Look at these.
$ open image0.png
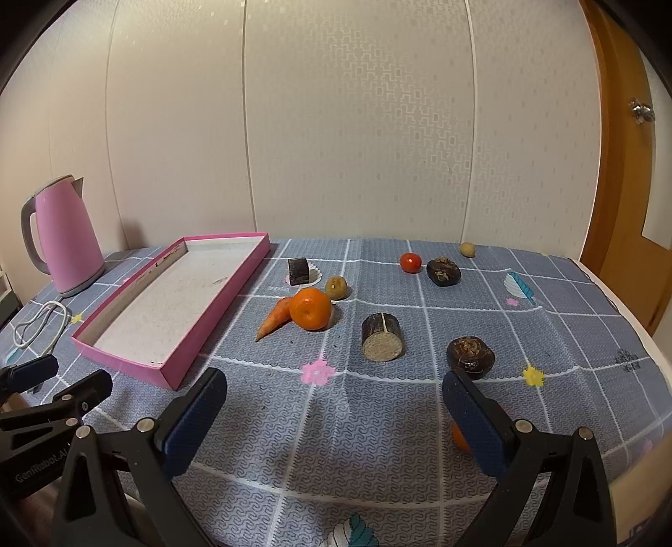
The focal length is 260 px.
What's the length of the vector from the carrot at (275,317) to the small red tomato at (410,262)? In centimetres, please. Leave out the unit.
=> 19.2
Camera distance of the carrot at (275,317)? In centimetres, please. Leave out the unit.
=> 25.4
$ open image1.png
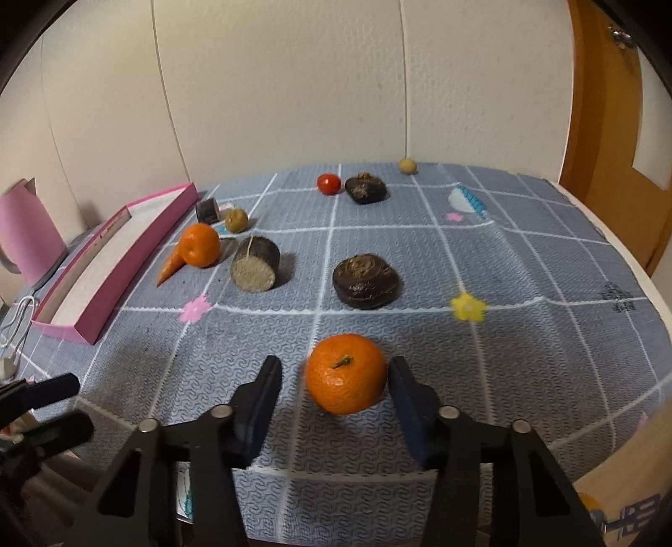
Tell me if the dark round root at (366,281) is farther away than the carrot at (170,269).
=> no
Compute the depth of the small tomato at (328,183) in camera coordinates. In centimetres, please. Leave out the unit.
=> 28.7
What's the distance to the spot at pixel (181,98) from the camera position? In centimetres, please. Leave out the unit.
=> 28.1
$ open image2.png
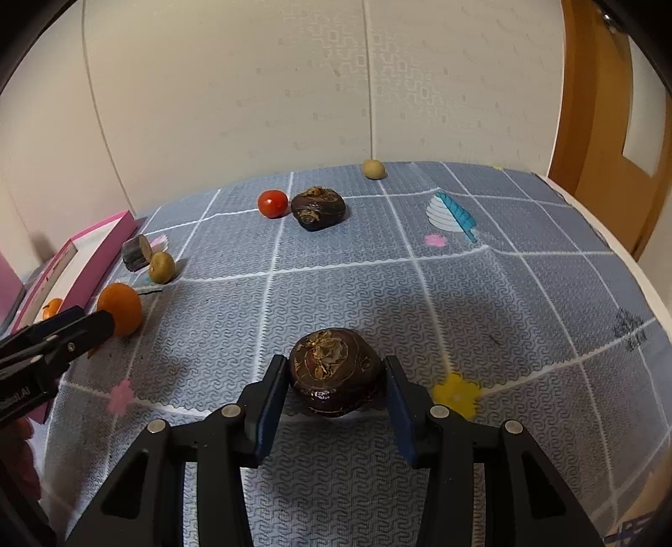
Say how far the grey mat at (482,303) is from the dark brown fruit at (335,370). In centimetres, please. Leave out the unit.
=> 10.9
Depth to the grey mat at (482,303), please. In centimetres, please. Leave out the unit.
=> 14.9
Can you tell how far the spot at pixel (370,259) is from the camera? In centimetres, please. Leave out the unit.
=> 18.5
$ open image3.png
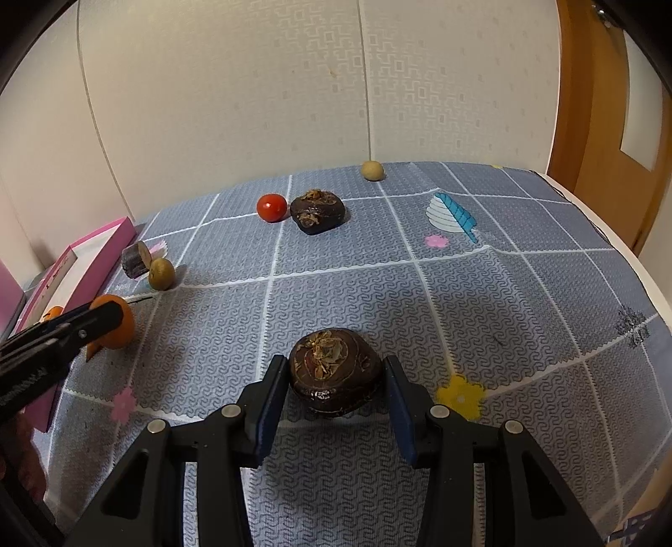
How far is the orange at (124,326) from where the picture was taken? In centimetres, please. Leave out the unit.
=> 13.6
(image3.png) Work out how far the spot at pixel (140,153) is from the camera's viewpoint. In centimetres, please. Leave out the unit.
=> 25.2
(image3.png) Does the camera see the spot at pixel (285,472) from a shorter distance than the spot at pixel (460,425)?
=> no
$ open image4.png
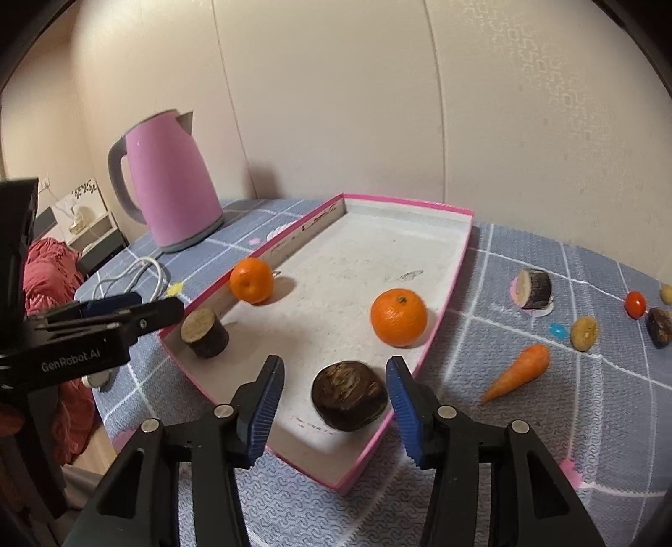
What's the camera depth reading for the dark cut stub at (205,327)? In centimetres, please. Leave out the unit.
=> 18.2
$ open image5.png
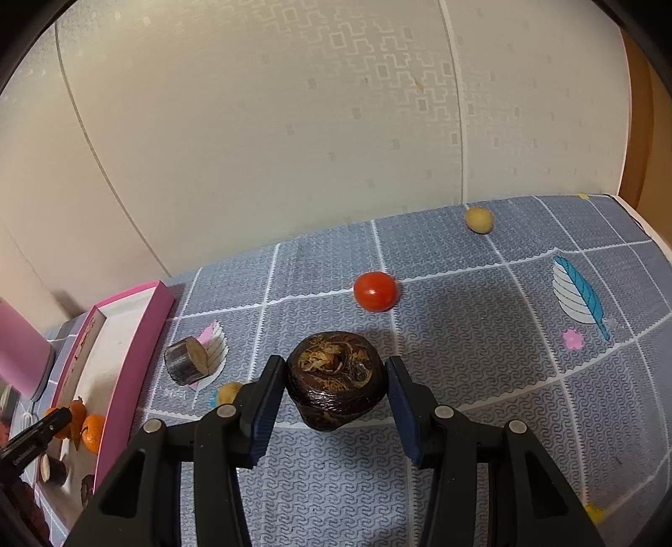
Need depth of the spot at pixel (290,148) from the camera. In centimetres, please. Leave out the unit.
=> 21.0
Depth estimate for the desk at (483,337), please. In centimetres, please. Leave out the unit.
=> 14.5
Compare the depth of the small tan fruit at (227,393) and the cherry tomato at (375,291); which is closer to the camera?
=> small tan fruit
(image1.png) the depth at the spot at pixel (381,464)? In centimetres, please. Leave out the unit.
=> 10.2
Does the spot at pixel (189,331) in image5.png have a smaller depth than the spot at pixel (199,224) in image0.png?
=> yes
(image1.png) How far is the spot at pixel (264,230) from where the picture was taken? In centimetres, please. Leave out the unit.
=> 25.4
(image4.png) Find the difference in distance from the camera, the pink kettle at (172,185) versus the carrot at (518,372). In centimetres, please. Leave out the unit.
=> 19.6
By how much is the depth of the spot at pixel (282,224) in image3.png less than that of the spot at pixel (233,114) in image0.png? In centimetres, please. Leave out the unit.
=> 11.5
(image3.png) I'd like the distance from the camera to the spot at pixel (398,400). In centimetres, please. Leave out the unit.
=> 8.4
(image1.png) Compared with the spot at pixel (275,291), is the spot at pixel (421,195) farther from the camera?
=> yes
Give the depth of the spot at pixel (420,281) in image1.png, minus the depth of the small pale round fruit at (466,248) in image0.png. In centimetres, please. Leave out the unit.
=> -19.6
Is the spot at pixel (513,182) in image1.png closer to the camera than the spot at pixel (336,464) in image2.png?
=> no
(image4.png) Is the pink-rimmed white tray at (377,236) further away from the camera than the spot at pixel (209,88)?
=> no
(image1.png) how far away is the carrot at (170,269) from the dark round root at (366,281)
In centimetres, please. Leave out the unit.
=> 19.2
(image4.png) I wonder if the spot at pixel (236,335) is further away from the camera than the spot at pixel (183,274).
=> no
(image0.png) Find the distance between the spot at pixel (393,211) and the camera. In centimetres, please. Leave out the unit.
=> 42.4
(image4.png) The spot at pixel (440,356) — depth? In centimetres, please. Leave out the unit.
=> 16.4
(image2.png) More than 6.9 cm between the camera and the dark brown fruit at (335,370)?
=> yes
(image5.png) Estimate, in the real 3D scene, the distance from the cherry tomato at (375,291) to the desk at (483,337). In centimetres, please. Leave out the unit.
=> 7.9
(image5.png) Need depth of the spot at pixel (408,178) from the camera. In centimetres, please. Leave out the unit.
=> 23.6
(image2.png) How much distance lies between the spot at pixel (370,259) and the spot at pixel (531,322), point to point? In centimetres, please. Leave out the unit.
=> 12.4
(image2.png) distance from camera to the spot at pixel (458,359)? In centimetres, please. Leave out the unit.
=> 12.6
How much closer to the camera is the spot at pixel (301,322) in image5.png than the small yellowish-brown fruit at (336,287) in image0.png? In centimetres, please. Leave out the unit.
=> 9.5
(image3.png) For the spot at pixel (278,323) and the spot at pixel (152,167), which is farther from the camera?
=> spot at pixel (152,167)
